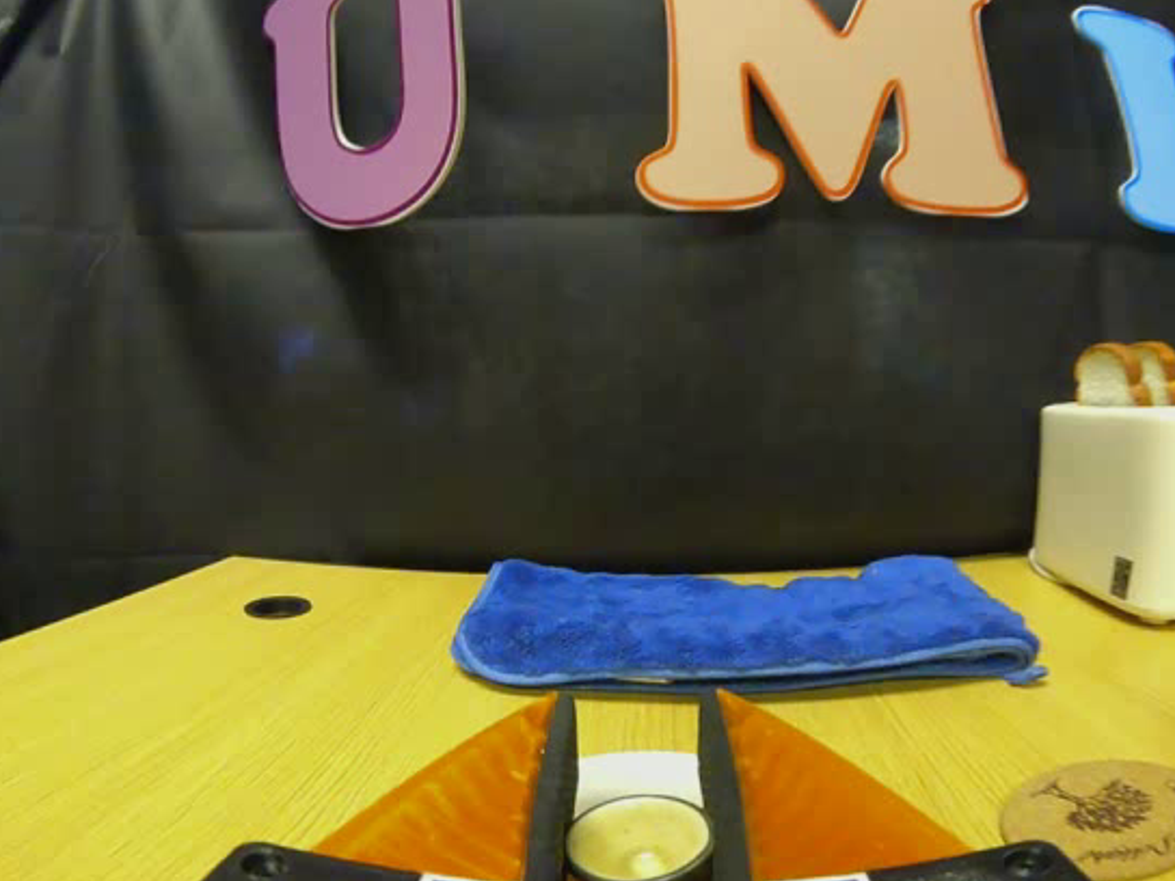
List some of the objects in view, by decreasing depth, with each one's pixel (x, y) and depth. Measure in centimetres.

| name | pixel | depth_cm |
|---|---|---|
| blue towel | [530, 625] | 37.3 |
| orange object | [808, 810] | 9.5 |

